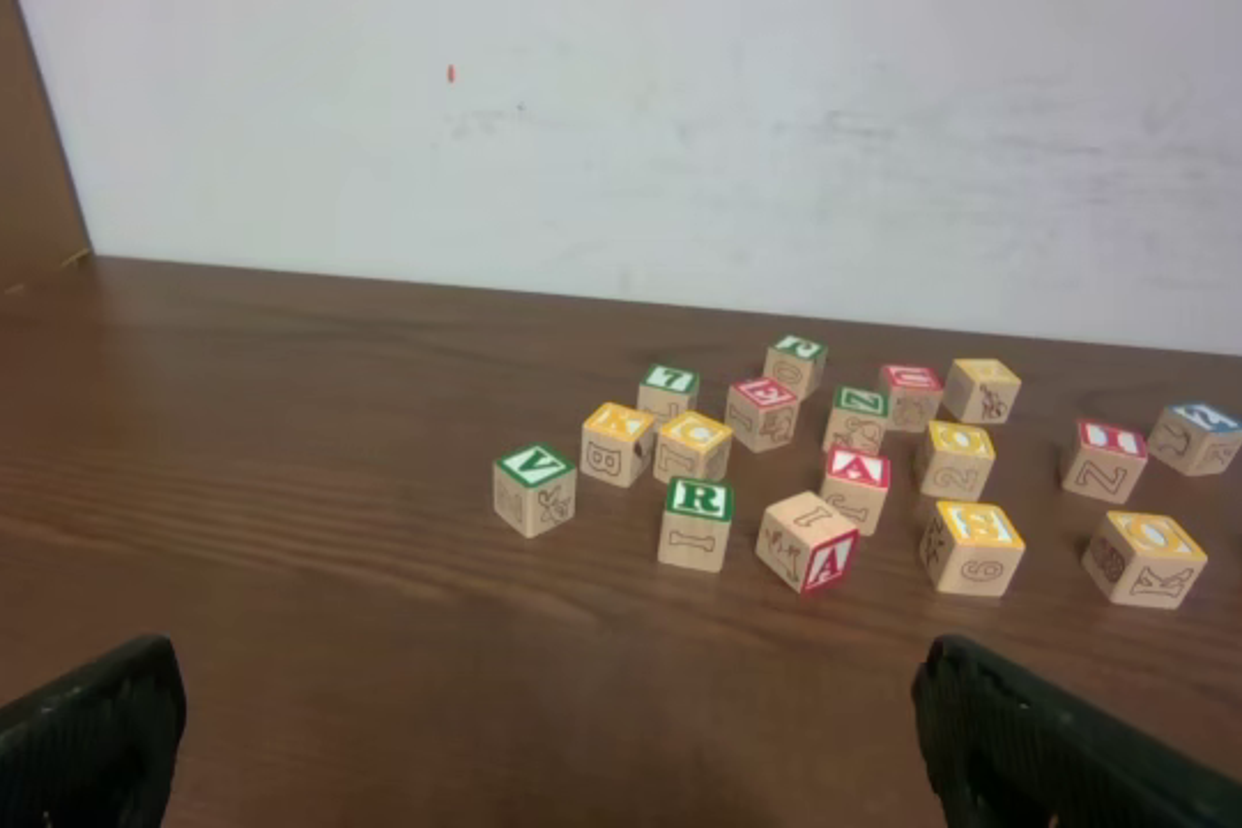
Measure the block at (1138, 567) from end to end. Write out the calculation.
Physical size ≈ 4.5 cm
Endpoints: (1118, 602), (1169, 517)
Apparent size = √((1169 - 1118)² + (602 - 517)²) = 99 px
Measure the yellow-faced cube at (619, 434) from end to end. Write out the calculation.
Physical size ≈ 4.1 cm
Endpoints: (605, 481), (627, 409)
Apparent size = √((627 - 605)² + (481 - 409)²) = 75 px
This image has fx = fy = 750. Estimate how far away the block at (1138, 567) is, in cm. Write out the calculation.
Depth = focal length × physical size / apparent size = 750 × 4.5 / 99 = 34.1 cm
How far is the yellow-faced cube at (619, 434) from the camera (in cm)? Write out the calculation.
Depth = focal length × physical size / apparent size = 750 × 4.1 / 75 = 41.0 cm
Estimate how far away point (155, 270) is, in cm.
66.0
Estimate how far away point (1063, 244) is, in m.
0.540
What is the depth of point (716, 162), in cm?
55.5
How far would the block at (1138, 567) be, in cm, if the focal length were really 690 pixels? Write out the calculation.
Depth = focal length × physical size / apparent size = 690 × 4.5 / 99 = 31.4 cm
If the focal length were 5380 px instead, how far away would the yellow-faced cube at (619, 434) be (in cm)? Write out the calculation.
Depth = focal length × physical size / apparent size = 5380 × 4.1 / 75 = 294.1 cm
